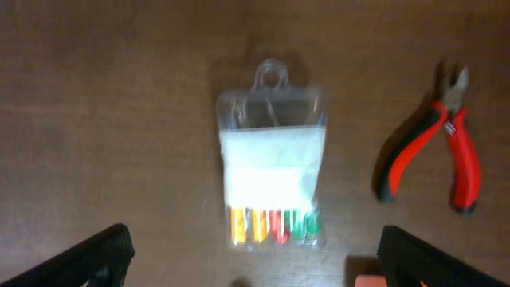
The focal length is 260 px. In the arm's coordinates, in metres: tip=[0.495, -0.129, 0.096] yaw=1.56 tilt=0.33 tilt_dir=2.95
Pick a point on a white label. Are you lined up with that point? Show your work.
White label: at (272, 172)
Where the gripper would land: (246, 187)
Offset right in the image ≈ 0.017 m
Offset up in the image ≈ 0.010 m
Image right, in the arm's axes = (cos(yaw), sin(yaw)) = (cos(1.56), sin(1.56)) = (0.011, 1.000)
Image up, in the arm's axes = (-sin(yaw), cos(yaw)) = (-1.000, 0.011)
Move = offset right · image right + offset up · image up = 0.017 · (0.011, 1.000) + 0.010 · (-1.000, 0.011) = (-0.010, 0.017) m
Goal = tip + move = (0.495, -0.129) + (-0.010, 0.017) = (0.485, -0.112) m
Distance to move = √((-0.010)² + 0.017²) = 0.01972 m
Lined up (within 0.02 m)? 0.01972 < 0.02, so yes
